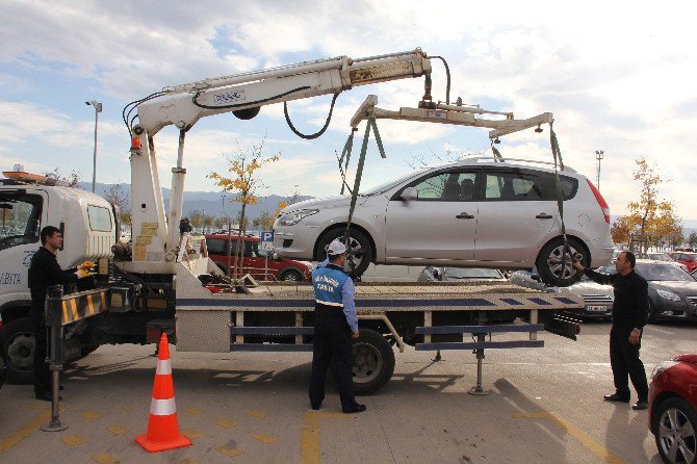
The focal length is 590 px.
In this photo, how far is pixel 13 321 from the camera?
6.68 meters

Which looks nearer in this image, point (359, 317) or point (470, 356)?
point (359, 317)

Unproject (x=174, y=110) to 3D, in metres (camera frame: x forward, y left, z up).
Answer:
(7.19, 2.12, 1.48)

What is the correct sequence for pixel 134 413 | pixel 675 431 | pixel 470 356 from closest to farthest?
pixel 675 431 < pixel 134 413 < pixel 470 356

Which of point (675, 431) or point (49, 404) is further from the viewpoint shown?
point (49, 404)

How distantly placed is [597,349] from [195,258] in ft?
21.8

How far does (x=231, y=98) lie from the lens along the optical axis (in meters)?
7.23

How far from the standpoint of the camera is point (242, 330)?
6.41 meters

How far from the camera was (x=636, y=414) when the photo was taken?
6152 millimetres

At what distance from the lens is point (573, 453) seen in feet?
16.4

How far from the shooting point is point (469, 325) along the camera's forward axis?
269 inches

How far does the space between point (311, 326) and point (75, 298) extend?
2438 mm

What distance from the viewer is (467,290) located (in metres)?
7.09

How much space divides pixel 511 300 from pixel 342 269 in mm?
2109

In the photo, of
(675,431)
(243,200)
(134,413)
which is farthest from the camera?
(243,200)

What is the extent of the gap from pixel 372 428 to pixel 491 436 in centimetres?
108

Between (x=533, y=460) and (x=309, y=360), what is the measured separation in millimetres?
4092

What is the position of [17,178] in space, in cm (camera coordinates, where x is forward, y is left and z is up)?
(700, 393, 64)

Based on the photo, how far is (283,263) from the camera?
1797cm

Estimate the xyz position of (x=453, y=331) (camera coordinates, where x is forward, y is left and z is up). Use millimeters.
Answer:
(6605, -1171, -1112)

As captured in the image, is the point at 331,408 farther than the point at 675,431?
Yes

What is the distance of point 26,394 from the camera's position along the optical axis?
638 centimetres

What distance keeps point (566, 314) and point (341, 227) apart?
2.93 metres
